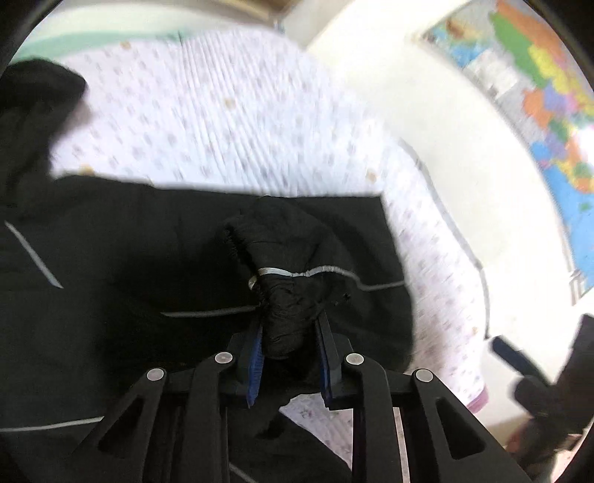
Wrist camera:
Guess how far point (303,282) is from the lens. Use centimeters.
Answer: About 12.1 cm.
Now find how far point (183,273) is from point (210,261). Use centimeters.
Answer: About 2.6 cm.
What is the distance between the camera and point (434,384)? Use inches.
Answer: About 2.4 in.
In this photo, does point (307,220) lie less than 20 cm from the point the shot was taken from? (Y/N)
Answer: Y.
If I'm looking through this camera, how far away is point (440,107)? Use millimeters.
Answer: About 432 mm.
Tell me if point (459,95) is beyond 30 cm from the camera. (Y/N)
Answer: Y.
